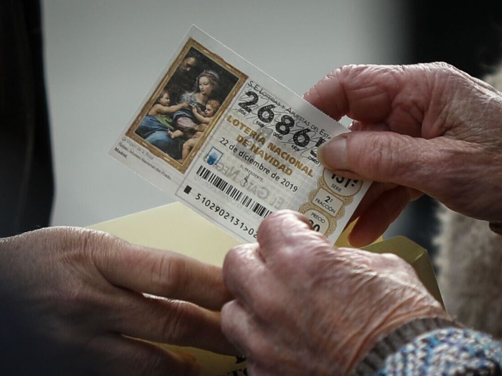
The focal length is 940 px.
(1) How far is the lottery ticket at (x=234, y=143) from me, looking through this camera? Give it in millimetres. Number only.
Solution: 440
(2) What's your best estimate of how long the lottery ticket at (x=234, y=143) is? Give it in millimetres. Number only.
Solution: 110
